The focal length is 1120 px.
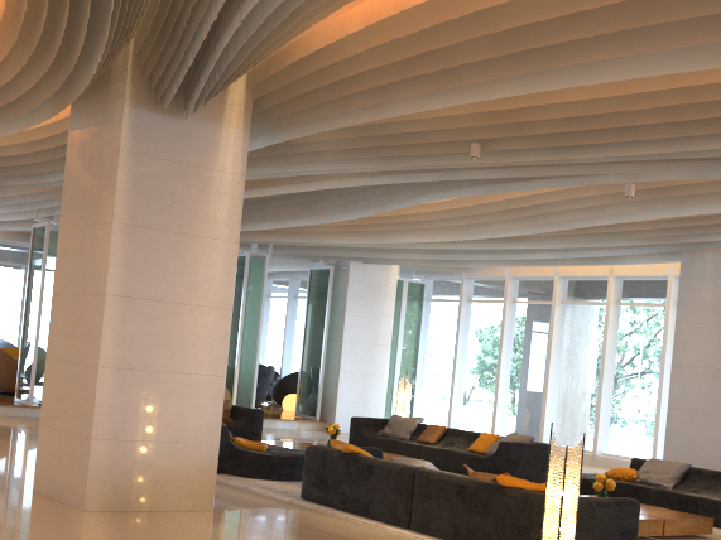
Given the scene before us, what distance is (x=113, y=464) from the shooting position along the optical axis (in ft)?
31.9

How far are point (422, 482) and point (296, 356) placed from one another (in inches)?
757

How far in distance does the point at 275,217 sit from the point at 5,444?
5.60 metres

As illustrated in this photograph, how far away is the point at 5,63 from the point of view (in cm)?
1063

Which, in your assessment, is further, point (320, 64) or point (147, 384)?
point (147, 384)

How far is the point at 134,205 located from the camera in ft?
32.4

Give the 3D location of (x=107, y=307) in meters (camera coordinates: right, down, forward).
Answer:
(-2.18, 0.33, 9.72)

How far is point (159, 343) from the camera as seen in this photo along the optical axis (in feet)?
32.8

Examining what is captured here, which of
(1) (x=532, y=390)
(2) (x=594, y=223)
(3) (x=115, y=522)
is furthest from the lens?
(1) (x=532, y=390)

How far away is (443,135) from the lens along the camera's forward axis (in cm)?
1074

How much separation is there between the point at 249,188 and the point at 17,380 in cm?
785

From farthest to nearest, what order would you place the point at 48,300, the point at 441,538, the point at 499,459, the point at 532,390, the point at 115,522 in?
the point at 532,390 > the point at 48,300 > the point at 499,459 > the point at 441,538 > the point at 115,522

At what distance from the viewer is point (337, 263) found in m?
23.3

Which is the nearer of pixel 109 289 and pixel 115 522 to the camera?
pixel 115 522

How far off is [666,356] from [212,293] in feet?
36.6

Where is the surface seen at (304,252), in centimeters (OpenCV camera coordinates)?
(-110, -33, 2235)

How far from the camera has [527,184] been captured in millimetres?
12022

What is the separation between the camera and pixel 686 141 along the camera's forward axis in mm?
9292

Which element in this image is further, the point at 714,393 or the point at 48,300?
the point at 48,300

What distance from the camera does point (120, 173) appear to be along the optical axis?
981cm

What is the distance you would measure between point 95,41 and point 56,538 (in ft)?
12.5

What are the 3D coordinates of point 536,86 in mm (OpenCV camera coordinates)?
(1229, -1280, 7905)

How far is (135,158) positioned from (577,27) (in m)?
4.35
